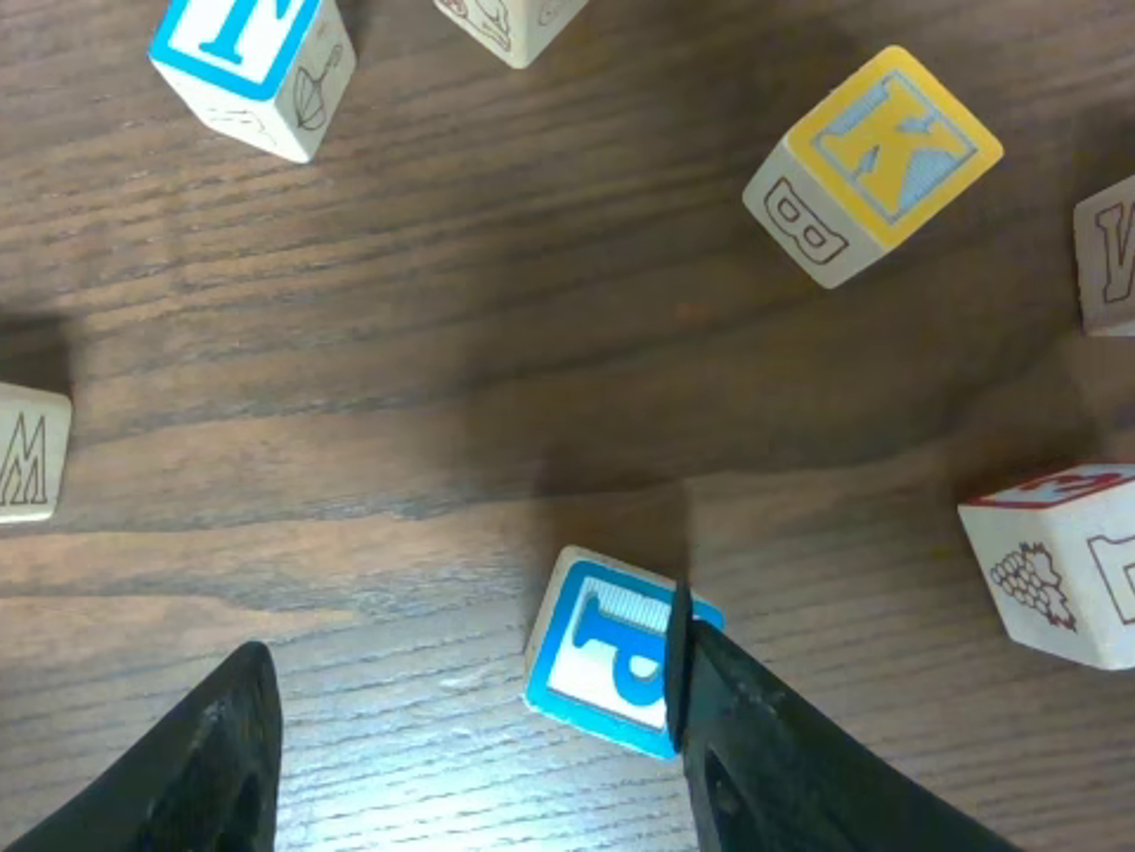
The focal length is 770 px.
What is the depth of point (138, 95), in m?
0.191
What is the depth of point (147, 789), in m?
0.063
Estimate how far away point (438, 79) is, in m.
0.185
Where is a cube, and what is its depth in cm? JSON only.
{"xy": [254, 57], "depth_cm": 15.6}
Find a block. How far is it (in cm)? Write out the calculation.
Position in the image: (883, 155)
Opposite edges: (816, 108), (917, 227)
Apparent span = sqrt((917 - 816)^2 + (227 - 108)^2) = 156 px
Real span: about 2.9 cm
Distance from the camera = focal length * real span / apparent span = 770 * 2.9 / 156 = 14.3 cm
